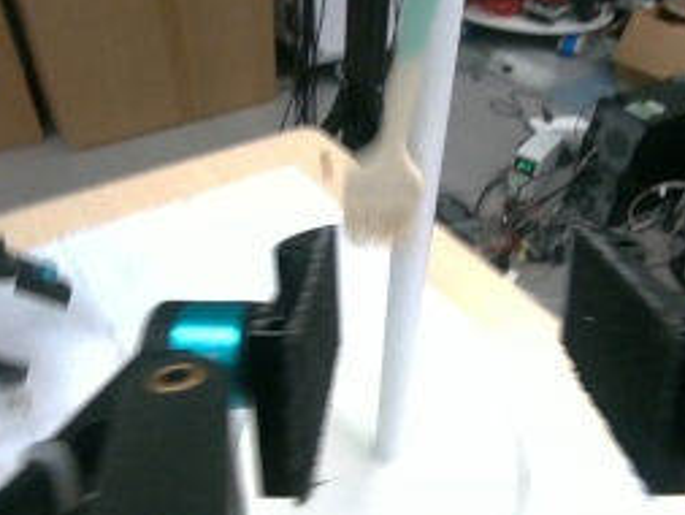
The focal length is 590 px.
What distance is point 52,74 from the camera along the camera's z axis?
1798mm

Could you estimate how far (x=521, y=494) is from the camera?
0.388m

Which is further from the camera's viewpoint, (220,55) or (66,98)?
(220,55)

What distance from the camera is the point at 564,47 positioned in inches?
107.71

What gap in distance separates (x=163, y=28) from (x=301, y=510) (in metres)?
1.835

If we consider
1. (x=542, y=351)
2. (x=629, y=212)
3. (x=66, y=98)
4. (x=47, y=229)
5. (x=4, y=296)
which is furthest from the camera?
(x=66, y=98)

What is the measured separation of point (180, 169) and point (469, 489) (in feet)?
1.681

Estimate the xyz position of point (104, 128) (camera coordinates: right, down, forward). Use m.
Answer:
(-0.776, -0.423, 1.989)

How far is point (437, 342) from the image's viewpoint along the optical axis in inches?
18.97

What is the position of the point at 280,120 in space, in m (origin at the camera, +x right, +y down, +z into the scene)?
(-0.226, -0.510, 2.213)

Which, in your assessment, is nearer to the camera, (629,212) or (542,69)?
(629,212)

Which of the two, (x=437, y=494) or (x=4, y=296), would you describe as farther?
(x=4, y=296)

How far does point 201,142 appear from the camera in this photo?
6.818 feet

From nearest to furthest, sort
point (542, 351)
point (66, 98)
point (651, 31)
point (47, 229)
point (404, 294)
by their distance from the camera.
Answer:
1. point (404, 294)
2. point (542, 351)
3. point (47, 229)
4. point (66, 98)
5. point (651, 31)

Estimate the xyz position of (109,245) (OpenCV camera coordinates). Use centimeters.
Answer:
(-22.5, -1.2, 59.3)

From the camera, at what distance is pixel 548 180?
6.130ft

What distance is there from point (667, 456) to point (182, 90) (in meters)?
2.156

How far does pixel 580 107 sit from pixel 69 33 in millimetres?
1863

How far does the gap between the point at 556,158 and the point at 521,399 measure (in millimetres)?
1606

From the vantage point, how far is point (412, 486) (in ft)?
1.278

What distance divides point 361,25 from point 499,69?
1.355 metres

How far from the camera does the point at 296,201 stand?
0.653 meters

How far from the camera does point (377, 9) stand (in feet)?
4.698
